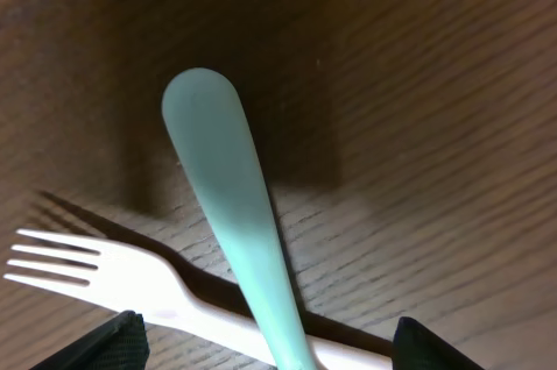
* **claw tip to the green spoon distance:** 67 millimetres
